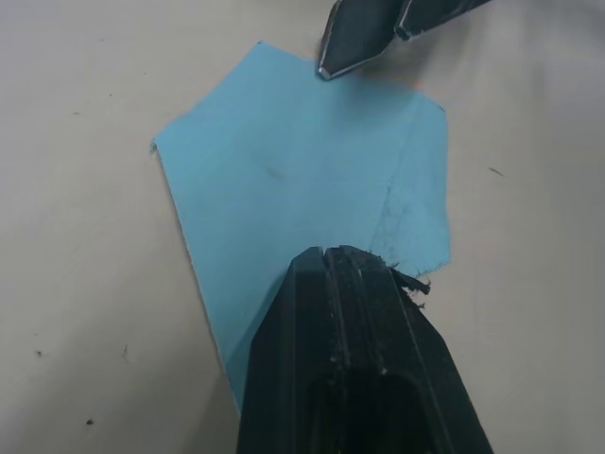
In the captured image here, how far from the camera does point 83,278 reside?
0.298 feet

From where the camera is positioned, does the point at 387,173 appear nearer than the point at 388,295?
No

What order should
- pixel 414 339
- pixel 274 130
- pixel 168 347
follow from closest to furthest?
pixel 414 339 < pixel 168 347 < pixel 274 130

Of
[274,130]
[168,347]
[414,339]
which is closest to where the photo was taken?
[414,339]

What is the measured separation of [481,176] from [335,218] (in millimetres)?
60

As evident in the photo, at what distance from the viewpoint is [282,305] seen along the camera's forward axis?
7.2 cm

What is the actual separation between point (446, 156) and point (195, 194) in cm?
8.7

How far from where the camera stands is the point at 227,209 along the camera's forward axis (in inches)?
4.02

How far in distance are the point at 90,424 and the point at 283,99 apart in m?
0.104

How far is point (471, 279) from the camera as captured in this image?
0.109 metres

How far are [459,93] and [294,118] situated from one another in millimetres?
75

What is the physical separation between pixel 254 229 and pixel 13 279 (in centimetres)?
5.9

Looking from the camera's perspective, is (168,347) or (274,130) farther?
(274,130)

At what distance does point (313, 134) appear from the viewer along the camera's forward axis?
0.122m

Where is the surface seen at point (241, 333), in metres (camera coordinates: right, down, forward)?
(-0.014, 0.025, 0.085)

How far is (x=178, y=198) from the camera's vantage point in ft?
0.332

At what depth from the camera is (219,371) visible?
0.084 metres

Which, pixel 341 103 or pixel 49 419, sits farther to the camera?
pixel 341 103

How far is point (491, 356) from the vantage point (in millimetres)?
98

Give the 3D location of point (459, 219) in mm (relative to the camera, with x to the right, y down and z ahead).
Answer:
(50, -2, 118)

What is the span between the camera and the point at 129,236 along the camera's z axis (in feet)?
0.318

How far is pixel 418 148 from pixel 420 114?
1.7 centimetres

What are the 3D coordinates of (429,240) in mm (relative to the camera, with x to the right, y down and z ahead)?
(38, 4, 110)
